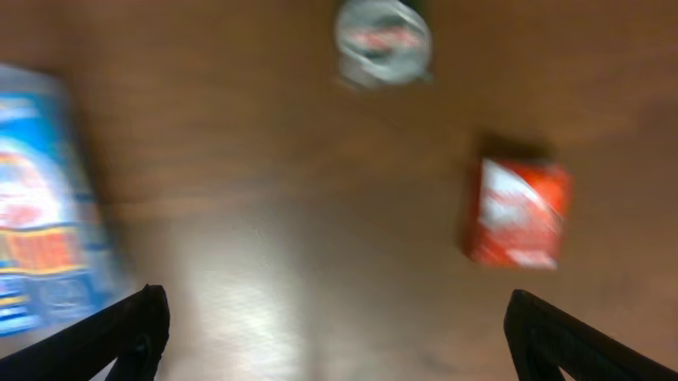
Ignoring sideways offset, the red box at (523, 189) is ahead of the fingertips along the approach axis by 7 in.
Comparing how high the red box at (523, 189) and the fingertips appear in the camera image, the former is higher.
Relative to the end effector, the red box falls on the right.
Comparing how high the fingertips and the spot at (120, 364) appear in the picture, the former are higher.
